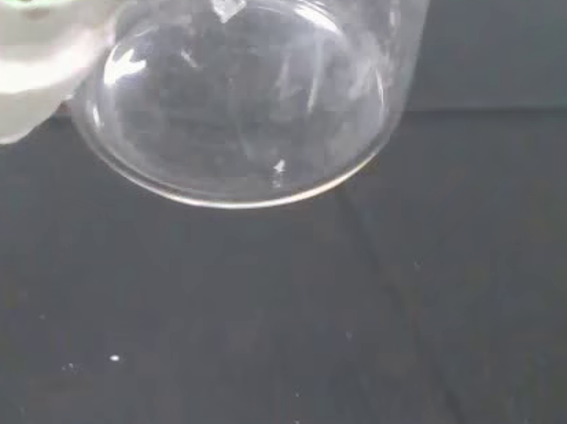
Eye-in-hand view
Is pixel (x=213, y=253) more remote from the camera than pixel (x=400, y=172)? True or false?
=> False
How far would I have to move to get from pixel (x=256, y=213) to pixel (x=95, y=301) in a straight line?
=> The direct distance between pixel (x=256, y=213) and pixel (x=95, y=301) works out to 4.1 in.
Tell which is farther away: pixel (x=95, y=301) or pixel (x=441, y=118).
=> Comparing pixel (x=95, y=301) with pixel (x=441, y=118), the object at greater depth is pixel (x=441, y=118).
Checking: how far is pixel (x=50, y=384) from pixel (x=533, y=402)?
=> Measured in 3D, the distance from pixel (x=50, y=384) to pixel (x=533, y=402) is 7.8 in.
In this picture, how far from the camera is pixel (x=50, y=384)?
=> The distance between the lens and pixel (x=50, y=384) is 12.8 in.
